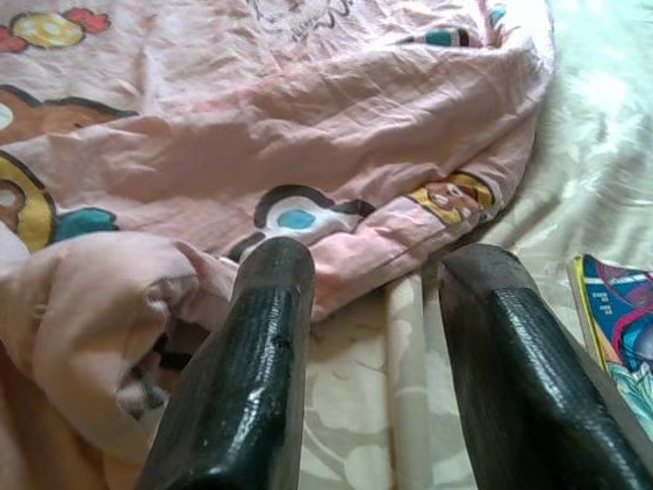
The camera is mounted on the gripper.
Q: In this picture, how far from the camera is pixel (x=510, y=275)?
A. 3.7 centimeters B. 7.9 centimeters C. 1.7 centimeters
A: B
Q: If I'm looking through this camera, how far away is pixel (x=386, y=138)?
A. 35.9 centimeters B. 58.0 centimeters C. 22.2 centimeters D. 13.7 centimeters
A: A
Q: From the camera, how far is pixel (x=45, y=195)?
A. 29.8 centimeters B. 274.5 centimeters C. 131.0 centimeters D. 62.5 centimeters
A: A
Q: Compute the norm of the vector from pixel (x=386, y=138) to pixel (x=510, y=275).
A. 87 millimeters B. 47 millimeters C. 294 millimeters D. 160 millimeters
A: C
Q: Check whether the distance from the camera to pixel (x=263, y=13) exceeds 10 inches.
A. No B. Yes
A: B
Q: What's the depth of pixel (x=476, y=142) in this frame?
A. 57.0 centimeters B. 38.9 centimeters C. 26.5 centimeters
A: B
